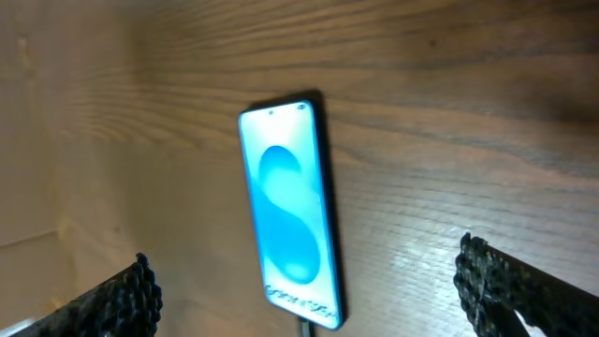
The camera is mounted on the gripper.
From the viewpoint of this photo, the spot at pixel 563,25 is eleven centimetres away.
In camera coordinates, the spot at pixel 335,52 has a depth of eighteen centimetres.
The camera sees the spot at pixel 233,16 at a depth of twenty-two centimetres.
